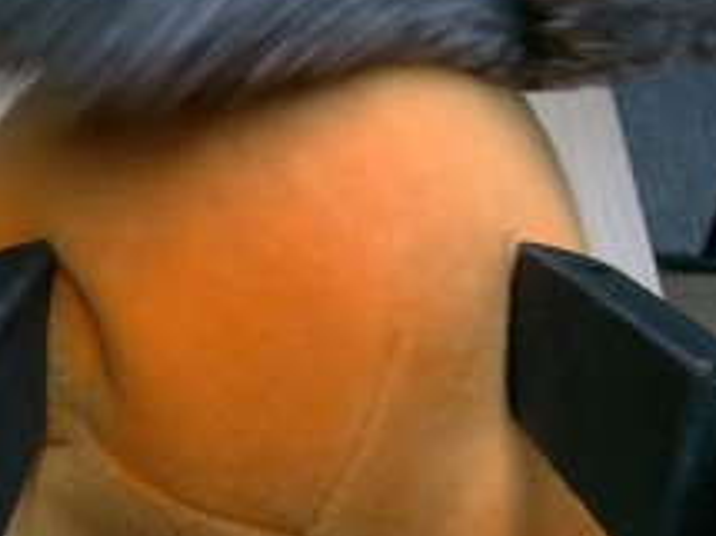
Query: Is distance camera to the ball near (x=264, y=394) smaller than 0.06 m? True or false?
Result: False.
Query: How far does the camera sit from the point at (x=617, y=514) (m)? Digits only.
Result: 0.079
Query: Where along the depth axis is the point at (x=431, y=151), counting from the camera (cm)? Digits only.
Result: 9.0
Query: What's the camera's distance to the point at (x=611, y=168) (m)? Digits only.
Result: 0.241
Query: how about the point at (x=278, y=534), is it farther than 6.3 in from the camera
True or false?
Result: False.
